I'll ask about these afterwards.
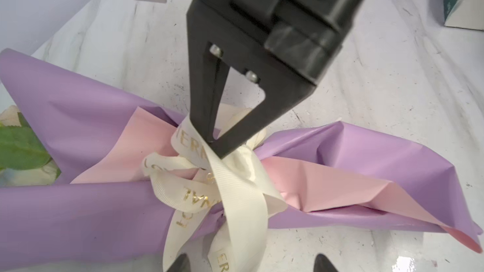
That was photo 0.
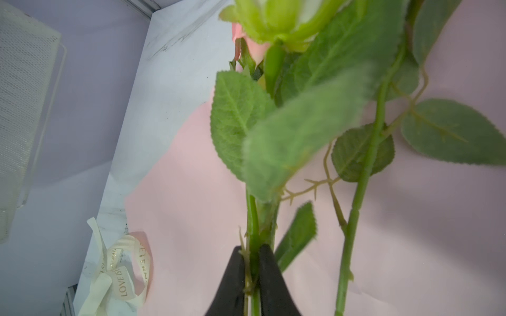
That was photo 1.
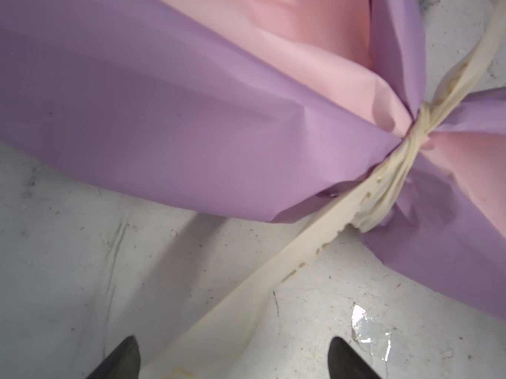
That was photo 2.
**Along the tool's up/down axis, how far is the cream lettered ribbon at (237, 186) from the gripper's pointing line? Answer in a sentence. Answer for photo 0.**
The cream lettered ribbon at (237, 186) is 15 mm up.

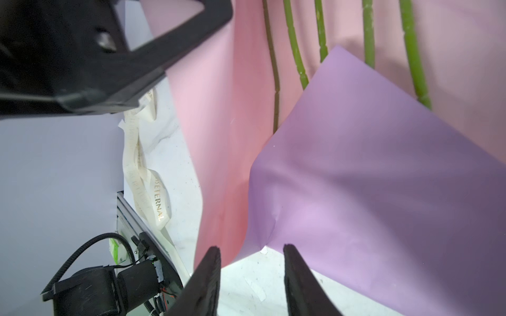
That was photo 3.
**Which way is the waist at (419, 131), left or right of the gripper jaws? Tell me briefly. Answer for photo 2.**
My answer: right.

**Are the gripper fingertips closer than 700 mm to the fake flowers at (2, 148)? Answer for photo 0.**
Yes.

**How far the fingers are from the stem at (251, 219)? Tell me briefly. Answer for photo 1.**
About 22 mm.

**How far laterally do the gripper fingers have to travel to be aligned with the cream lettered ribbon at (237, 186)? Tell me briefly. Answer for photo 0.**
Maybe 8 mm to the left.

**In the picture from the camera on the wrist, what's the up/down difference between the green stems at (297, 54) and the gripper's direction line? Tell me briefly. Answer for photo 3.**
89 mm up in the wrist view.

